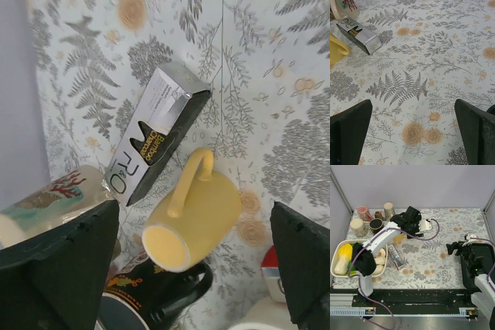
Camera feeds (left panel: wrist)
How far is it from the fingertips to the silver box at (156, 134), in inches? Return JSON. -> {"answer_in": 7.2}
Is the separation between the yellow mug at (210, 206) and the tool tip below 3.3 in? Return JSON. -> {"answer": false}
